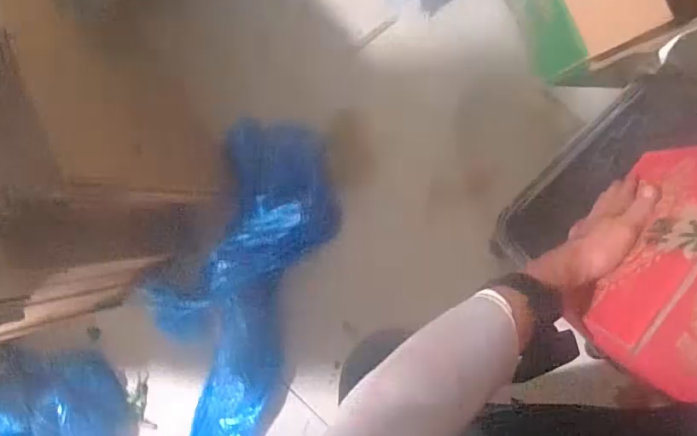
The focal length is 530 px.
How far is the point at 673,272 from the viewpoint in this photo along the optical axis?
371 mm

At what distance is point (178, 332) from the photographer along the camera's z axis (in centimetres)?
75.3

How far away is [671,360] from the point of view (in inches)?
14.08

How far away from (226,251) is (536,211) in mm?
410

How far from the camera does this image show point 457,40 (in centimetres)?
74.5

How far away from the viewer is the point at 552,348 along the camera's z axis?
1.425ft

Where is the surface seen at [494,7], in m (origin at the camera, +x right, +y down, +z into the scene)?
(0.213, -0.328, 0.744)

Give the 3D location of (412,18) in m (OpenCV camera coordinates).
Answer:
(0.088, -0.304, 0.757)

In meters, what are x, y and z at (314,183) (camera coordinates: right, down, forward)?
(-0.048, -0.047, 0.726)

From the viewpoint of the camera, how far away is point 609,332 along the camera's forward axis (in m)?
0.418

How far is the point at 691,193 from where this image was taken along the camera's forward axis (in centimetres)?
41.3

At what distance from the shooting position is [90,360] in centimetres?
76.6

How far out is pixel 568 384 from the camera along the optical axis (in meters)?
0.679
